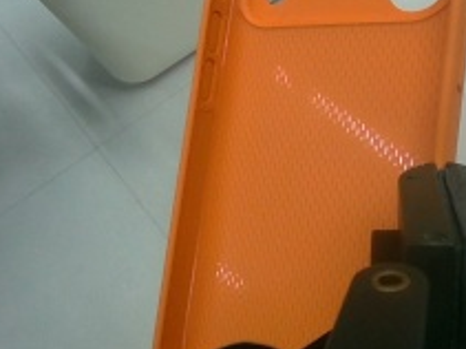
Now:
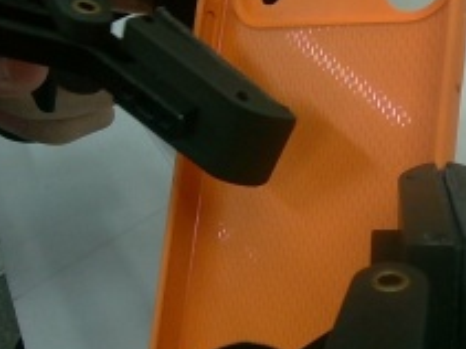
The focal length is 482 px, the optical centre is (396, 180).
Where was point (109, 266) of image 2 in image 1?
[18, 227]
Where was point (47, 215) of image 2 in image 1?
out of view
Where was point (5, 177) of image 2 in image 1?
out of view
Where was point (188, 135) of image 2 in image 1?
moved
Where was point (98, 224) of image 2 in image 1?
[4, 187]
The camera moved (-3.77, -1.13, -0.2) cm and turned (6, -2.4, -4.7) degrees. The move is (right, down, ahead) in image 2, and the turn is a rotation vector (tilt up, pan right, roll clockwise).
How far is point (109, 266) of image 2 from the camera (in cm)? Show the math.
In image 1: (18, 227)
Lens distortion: too large to triangulate
Depth ≈ 26.9 cm
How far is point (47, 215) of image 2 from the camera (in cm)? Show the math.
In image 1: out of view, so can't triangulate
Depth ≈ 29.9 cm
